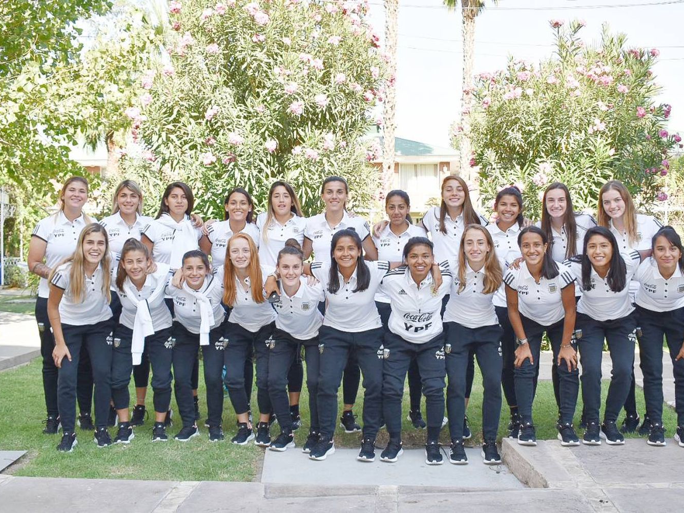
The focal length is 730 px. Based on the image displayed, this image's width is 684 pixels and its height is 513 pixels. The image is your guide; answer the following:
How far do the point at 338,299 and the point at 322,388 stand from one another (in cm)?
62

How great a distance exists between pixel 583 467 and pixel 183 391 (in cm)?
281

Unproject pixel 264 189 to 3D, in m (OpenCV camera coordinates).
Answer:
(-0.89, -0.76, 8.40)

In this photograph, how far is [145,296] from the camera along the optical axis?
5.35 metres

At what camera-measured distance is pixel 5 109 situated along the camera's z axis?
29.4ft

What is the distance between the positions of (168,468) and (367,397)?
1365 mm

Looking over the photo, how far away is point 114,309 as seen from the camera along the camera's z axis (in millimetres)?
5519

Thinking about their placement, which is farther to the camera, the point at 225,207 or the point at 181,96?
the point at 181,96

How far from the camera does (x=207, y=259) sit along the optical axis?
5545 mm

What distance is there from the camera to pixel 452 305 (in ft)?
16.9

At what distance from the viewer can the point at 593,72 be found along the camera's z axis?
9755 mm

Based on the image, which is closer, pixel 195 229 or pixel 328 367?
pixel 328 367

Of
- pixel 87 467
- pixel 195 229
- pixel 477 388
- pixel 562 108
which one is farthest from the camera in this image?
pixel 562 108

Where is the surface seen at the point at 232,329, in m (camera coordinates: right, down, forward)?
(-0.80, 0.54, 5.44)

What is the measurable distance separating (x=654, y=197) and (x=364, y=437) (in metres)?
7.67

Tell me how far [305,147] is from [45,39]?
15.4ft

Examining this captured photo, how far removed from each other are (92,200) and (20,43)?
2371mm

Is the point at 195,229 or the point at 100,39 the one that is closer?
the point at 195,229

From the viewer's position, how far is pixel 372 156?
8.91 meters

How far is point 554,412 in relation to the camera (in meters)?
6.08

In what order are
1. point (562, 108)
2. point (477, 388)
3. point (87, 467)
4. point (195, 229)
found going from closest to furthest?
1. point (87, 467)
2. point (195, 229)
3. point (477, 388)
4. point (562, 108)

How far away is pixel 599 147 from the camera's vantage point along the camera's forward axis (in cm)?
939

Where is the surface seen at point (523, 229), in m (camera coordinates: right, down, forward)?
(1.28, -0.19, 5.14)
